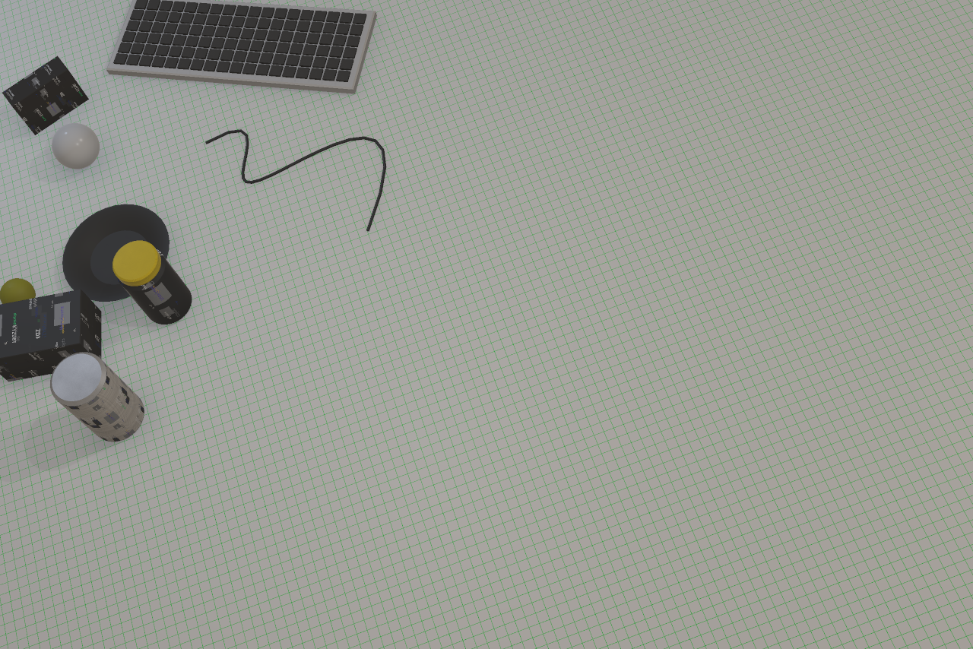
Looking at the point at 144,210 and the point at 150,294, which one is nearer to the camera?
the point at 150,294

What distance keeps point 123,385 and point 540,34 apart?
2.317ft

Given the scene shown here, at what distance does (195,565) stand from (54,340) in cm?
32.5

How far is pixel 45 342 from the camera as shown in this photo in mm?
1547

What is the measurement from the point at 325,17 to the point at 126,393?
0.597m

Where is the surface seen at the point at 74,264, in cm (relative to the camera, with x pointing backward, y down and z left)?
(-165.0, -7.6, 52.5)

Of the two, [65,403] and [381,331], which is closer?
[65,403]

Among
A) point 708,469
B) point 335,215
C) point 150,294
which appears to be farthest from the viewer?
point 335,215

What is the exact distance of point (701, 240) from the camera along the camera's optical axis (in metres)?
1.554

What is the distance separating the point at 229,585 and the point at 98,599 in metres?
0.153

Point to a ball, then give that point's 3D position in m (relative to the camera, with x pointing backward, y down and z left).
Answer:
[75, 146], at (-1.682, -0.232, 0.534)

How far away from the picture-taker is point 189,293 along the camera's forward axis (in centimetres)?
160.7

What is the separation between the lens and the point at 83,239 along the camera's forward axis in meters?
1.666

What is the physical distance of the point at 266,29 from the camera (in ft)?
5.815

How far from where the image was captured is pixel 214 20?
5.867 feet

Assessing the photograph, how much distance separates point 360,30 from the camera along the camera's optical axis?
1.745 metres

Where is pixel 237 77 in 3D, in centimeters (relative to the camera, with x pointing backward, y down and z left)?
(-174.3, -33.2, 33.5)

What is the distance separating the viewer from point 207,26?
1.785 meters
